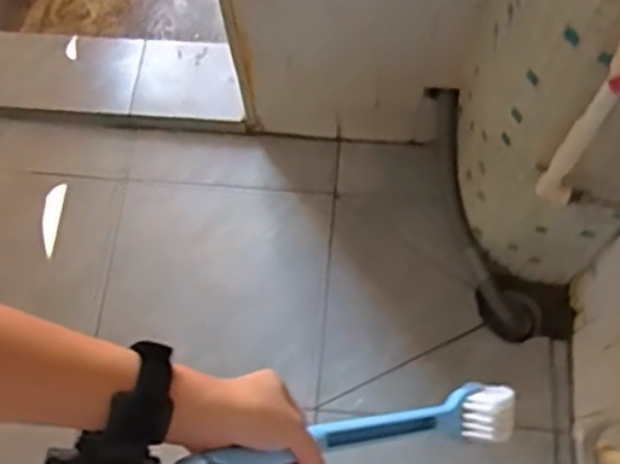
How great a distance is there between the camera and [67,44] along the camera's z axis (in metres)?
1.484

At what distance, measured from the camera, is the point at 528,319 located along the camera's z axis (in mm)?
1402

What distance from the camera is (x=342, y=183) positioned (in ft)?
4.643

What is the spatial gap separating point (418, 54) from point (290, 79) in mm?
238

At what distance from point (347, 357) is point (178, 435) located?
0.892 meters

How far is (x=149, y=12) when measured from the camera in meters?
1.669

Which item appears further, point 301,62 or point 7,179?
point 7,179

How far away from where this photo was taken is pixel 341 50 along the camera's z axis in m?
1.213

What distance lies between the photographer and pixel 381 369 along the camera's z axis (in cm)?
131.1

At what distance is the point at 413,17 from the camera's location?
1097 millimetres

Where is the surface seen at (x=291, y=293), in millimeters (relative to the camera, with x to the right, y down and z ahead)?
(-34, 113, 1380)

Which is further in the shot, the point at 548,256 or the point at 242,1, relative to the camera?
the point at 548,256

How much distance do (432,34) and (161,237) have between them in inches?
25.04

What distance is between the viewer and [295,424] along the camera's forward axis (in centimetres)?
48.7

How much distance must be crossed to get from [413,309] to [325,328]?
16.3 centimetres

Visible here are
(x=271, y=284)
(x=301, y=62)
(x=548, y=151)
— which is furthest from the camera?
(x=271, y=284)

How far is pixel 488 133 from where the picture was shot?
3.572ft

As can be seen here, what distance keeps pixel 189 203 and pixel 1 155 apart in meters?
0.370

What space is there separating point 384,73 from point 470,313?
0.449 meters

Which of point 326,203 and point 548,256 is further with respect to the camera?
point 326,203

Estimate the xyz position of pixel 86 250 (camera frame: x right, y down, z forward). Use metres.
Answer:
(-0.422, 0.035, 1.404)

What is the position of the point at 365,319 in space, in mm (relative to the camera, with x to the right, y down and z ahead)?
(101, 159, 1350)

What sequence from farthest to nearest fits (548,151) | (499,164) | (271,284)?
1. (271,284)
2. (499,164)
3. (548,151)
